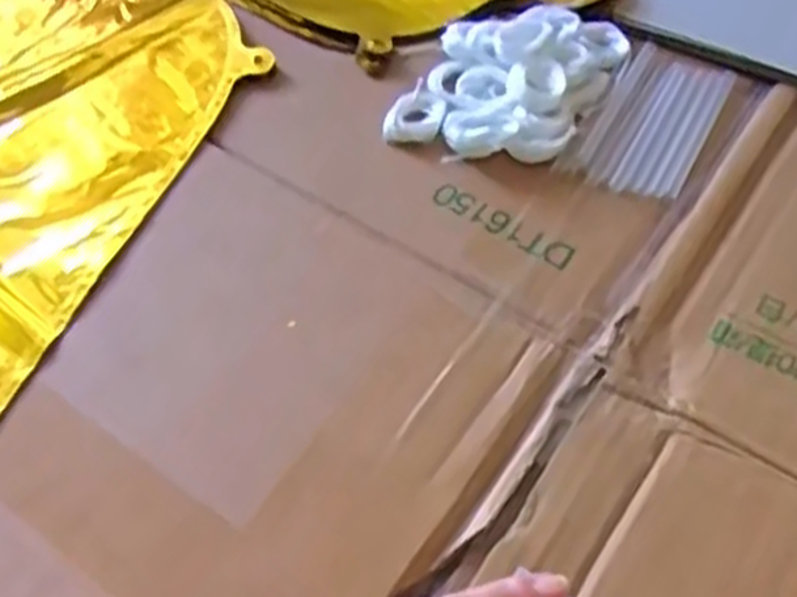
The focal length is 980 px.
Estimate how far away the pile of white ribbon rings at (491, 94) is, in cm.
44.3
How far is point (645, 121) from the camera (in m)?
0.431
